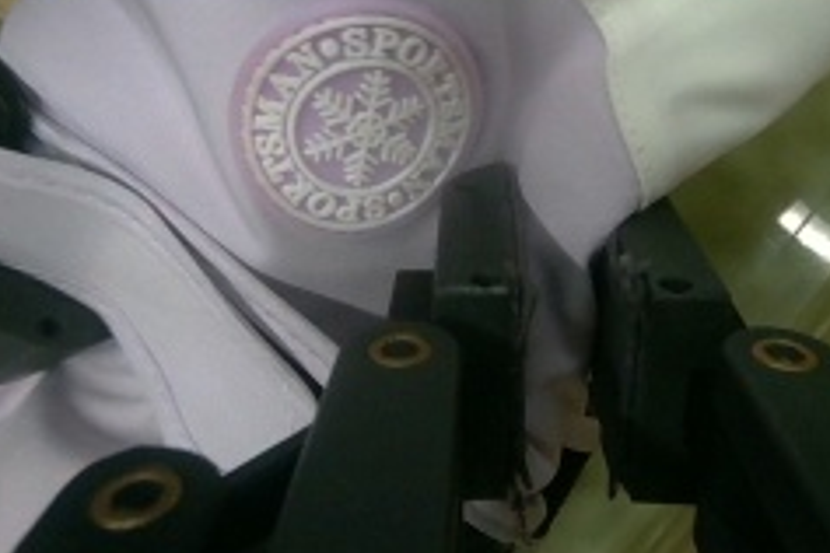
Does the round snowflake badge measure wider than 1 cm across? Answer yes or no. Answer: Yes.
